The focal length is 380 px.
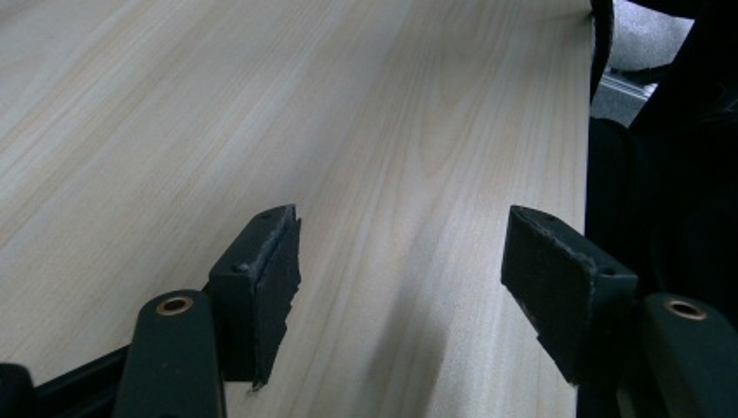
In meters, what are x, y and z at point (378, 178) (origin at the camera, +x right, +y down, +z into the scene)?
(0.004, -0.012, 0.150)

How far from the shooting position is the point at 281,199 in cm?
14.0

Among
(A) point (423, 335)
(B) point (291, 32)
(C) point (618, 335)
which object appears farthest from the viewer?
(B) point (291, 32)

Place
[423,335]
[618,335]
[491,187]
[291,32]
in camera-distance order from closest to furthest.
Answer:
[618,335] → [423,335] → [491,187] → [291,32]

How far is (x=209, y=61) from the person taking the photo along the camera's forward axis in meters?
0.17

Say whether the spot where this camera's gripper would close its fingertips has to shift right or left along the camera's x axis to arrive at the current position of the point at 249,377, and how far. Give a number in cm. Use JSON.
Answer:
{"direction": "left", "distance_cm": 3.3}

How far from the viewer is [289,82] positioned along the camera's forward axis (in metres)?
0.17

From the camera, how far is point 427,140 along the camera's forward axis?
0.537 feet

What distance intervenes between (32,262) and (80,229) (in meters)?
0.02

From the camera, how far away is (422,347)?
0.12 meters

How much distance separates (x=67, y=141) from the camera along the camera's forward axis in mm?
139

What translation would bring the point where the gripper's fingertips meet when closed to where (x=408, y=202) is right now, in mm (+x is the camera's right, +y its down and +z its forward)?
(5, -9, 34)

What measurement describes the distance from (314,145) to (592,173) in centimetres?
22.2

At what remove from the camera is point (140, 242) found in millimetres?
125

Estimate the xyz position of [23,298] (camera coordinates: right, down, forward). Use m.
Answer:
(-0.103, 0.027, 0.112)

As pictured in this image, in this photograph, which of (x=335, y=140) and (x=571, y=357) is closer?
(x=571, y=357)

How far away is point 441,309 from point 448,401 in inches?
1.11

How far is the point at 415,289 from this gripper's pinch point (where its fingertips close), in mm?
28

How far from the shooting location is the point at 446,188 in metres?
0.15

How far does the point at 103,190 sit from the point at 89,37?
0.08 m

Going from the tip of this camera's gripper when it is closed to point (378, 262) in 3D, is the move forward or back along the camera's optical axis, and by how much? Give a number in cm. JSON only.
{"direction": "forward", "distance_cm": 2.1}

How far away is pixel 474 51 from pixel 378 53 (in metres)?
0.05

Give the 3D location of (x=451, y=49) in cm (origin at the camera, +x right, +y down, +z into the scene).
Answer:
(4.4, -8.3, 19.6)

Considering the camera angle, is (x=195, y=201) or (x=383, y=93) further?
(x=383, y=93)

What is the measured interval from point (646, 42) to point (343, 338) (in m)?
1.60

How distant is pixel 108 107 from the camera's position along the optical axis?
0.487 feet
